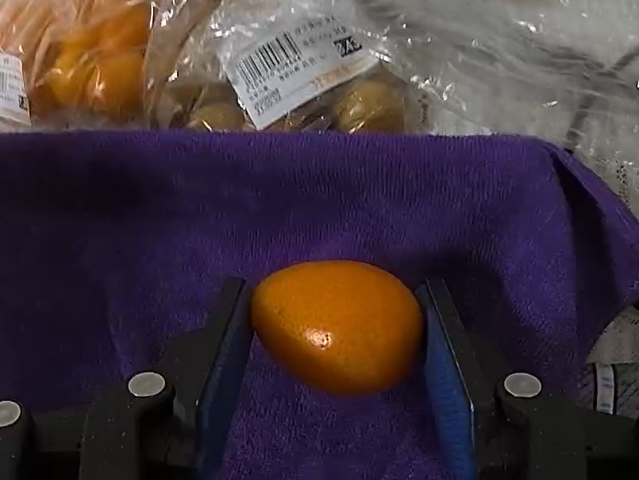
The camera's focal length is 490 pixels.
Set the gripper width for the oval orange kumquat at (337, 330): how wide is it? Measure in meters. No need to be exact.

0.04m

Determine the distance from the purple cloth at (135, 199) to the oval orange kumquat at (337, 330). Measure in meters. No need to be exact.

0.11m

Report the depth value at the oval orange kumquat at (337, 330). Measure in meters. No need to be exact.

0.10m

